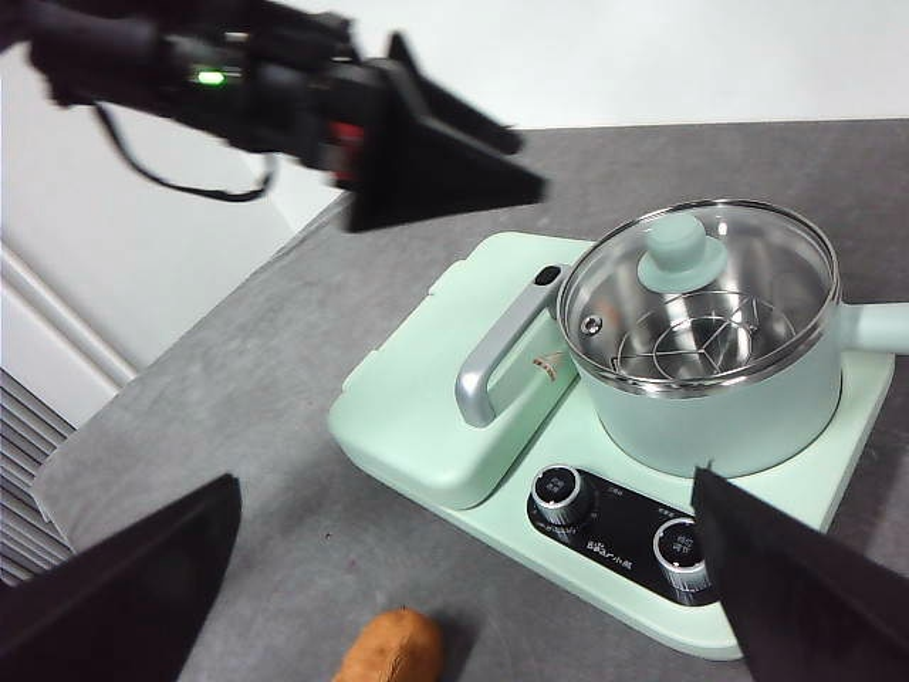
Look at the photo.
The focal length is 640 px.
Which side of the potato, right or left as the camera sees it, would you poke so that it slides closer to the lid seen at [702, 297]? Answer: left
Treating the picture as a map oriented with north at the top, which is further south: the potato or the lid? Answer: the potato
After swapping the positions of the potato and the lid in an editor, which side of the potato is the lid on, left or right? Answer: left
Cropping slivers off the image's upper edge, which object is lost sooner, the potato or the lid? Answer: the lid
